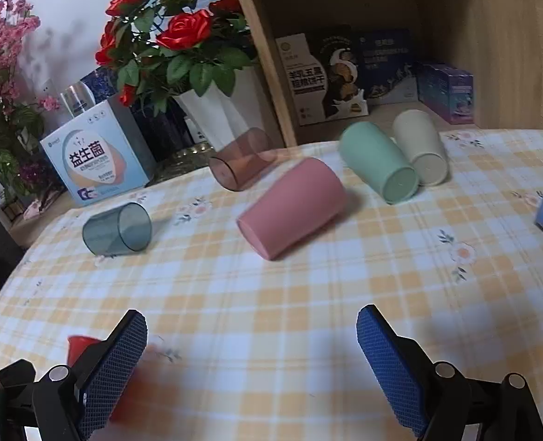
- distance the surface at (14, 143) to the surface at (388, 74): 50 inches
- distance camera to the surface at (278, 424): 6 inches
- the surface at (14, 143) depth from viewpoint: 29 inches
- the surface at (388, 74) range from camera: 24 inches
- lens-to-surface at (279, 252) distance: 11 inches
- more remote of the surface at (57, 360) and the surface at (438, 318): The surface at (57, 360)
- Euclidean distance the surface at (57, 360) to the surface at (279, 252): 12 inches
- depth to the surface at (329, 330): 9 inches
